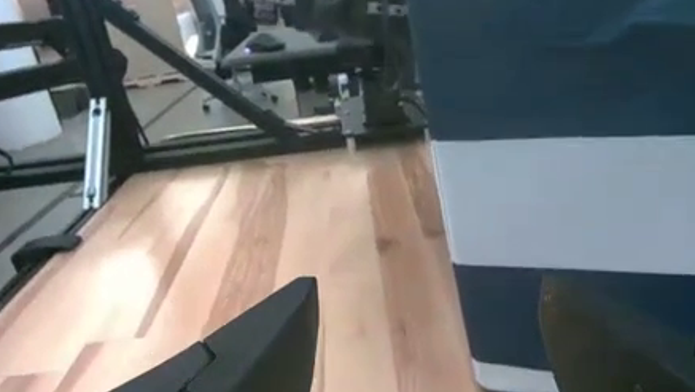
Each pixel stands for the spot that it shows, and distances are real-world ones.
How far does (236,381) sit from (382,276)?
1.178ft

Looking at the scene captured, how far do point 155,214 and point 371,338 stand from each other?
35.0cm

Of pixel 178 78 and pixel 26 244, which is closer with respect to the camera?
pixel 26 244

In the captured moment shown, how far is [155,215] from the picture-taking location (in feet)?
1.947

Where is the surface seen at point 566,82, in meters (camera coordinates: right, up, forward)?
(0.084, 0.043, 0.191)

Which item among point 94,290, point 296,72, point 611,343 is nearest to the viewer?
point 611,343

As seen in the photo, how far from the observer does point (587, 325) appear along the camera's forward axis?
0.082 metres

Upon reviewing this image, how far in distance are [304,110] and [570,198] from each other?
0.611 meters

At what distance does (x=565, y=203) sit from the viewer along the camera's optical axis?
21.6cm

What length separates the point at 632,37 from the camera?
0.578ft

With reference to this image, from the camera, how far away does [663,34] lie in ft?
0.564

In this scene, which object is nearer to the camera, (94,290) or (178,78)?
(94,290)

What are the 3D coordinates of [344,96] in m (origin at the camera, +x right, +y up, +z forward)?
(-0.003, 0.145, 0.756)

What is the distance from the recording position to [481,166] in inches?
8.66

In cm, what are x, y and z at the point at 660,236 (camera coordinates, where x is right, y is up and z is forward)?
(13.3, -1.7, 21.0)

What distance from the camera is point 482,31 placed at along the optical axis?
0.192 m

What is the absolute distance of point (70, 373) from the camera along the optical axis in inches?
14.18

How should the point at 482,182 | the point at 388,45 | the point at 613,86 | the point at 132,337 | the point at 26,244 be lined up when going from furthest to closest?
the point at 388,45 > the point at 26,244 > the point at 132,337 > the point at 482,182 > the point at 613,86

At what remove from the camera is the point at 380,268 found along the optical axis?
43.0 centimetres

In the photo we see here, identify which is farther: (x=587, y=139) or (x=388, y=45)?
(x=388, y=45)

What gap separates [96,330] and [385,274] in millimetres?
228

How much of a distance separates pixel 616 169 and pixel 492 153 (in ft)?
0.164

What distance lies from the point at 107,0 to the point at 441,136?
0.592 metres
